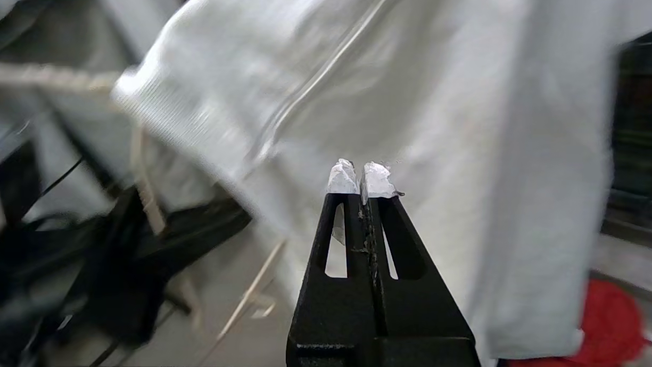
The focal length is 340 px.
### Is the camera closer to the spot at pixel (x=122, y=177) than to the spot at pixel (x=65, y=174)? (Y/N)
N

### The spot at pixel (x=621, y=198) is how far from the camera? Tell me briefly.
Along the camera's viewing axis, the spot at pixel (x=621, y=198) is 63.1 centimetres out.

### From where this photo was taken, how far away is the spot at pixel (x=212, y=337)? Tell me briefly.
From where the picture was taken, the spot at pixel (x=212, y=337) is about 114.5 centimetres away.

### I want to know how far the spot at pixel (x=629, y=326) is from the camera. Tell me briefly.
In camera coordinates, the spot at pixel (x=629, y=326) has a depth of 46.8 centimetres.

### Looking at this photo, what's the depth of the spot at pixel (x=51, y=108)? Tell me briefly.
The camera is separated from the spot at pixel (x=51, y=108) by 70.0 centimetres.

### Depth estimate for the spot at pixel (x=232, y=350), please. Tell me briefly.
The camera is separated from the spot at pixel (x=232, y=350) by 108.1 centimetres.

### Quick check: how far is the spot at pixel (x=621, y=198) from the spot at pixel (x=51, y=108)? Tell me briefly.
Going straight from the spot at pixel (x=621, y=198) to the spot at pixel (x=51, y=108) covers 112.9 centimetres.

